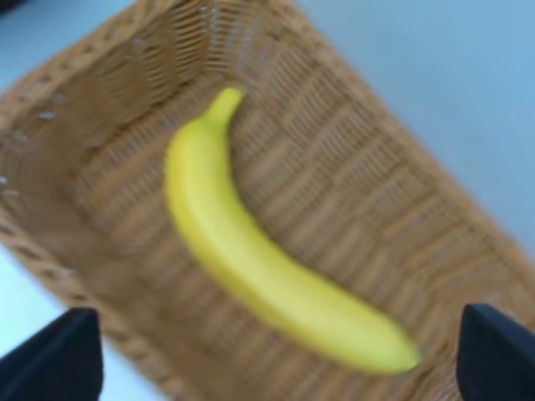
> Is the closest approach of the TCP's axis to the banana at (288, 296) within 4.1 cm? Write 1 for yes and 0 for no.
0
> Could you tell me how far to the left or right the tan basket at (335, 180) is from the fingers?
3.9 cm to the right
> From where this photo was taken, how far away is the tan basket?
31.9 cm
> How deep is the banana relative to the fingertips, in the gripper's pointing direction?
12.6 cm
